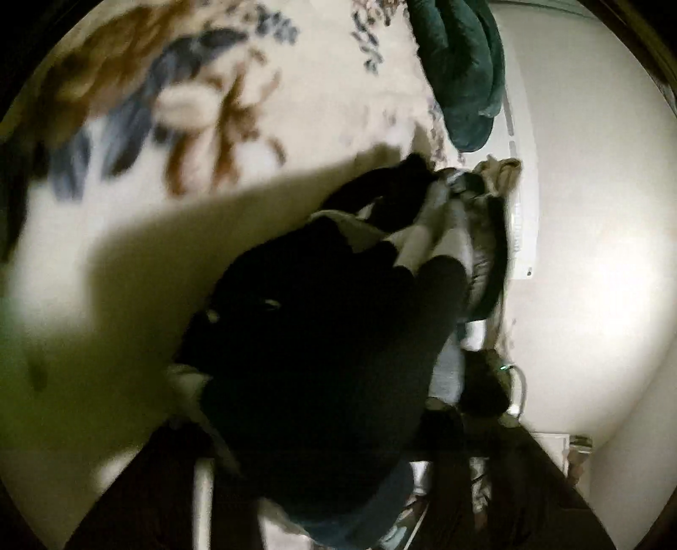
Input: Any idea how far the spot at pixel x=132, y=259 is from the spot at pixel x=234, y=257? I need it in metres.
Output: 0.044 meters
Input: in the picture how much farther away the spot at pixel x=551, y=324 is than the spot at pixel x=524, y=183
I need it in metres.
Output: 0.304 meters
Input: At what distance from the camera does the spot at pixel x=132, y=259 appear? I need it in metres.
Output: 0.062 meters
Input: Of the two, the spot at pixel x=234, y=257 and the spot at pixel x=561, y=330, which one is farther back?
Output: The spot at pixel x=561, y=330
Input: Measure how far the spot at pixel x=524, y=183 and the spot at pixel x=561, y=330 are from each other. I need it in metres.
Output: 1.140 meters
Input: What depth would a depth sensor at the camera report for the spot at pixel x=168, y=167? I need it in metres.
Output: 0.066 meters
